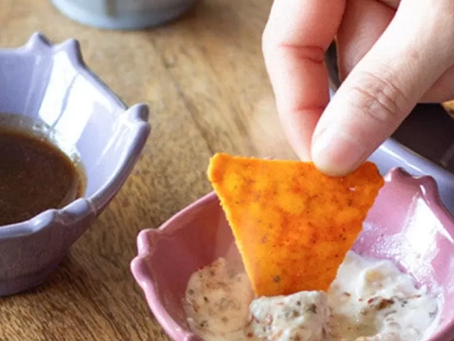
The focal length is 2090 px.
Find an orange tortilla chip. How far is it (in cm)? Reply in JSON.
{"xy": [290, 219], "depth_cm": 59.6}
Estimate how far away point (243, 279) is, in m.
0.613
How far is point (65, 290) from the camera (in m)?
0.650
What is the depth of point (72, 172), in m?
0.654
